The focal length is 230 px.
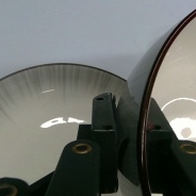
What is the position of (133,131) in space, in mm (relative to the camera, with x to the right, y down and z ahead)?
(13, 12, 84)

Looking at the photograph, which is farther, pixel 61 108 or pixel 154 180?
pixel 61 108

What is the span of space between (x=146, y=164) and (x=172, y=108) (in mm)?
109

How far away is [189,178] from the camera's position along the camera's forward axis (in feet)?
0.205

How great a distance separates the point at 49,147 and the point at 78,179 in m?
0.180

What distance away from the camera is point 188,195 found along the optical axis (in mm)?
63

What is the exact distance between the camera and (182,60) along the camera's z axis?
0.535 feet

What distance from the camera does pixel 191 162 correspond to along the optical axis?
6.8 centimetres

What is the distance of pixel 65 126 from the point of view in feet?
0.797

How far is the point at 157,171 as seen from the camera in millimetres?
80

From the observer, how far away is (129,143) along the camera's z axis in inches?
3.37

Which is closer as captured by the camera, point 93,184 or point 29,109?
point 93,184

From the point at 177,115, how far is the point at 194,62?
0.138 feet

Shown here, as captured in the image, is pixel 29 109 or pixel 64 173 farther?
pixel 29 109

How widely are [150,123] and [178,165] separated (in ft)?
0.071

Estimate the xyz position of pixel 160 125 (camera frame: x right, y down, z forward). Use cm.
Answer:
(2.3, 1.0, 8.6)

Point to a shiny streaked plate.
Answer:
[17, 133]

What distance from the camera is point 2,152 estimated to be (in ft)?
0.718
